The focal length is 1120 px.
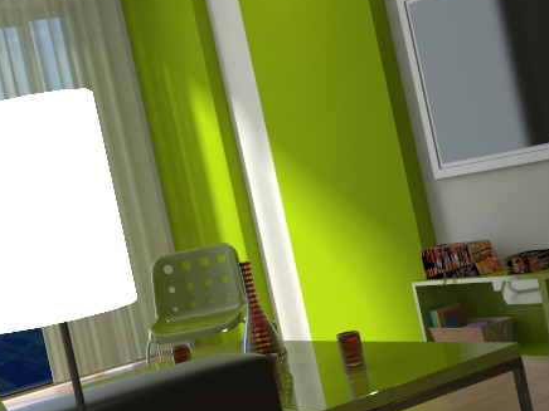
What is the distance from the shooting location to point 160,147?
766 cm

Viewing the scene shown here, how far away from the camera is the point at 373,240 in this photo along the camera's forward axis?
19.7 ft

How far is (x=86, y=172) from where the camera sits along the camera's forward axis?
6.38 ft

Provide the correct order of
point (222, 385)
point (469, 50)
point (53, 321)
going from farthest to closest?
point (469, 50) → point (222, 385) → point (53, 321)

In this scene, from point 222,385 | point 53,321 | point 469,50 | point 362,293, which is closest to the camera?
point 53,321

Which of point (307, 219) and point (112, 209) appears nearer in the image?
point (112, 209)

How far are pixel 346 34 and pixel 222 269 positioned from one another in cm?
139

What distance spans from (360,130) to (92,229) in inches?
161

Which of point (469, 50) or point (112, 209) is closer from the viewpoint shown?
point (112, 209)

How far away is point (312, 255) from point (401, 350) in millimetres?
2601

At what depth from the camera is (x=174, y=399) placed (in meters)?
2.42

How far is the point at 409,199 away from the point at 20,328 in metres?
3.98

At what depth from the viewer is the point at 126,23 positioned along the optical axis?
7716 mm

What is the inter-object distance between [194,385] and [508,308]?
3.22 metres

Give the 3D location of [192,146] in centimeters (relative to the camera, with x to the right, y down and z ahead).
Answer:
(-54, -39, 732)

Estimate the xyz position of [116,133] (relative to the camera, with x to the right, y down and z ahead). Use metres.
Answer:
(-1.07, -0.48, 7.48)

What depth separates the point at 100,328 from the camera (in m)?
7.23

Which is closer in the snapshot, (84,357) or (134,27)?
(84,357)

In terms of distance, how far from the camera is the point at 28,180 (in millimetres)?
1890

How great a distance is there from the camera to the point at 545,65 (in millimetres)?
4973

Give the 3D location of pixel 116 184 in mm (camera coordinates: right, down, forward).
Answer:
(-1057, -144, 7416)

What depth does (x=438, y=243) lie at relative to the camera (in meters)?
5.76

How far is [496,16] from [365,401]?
2469 millimetres
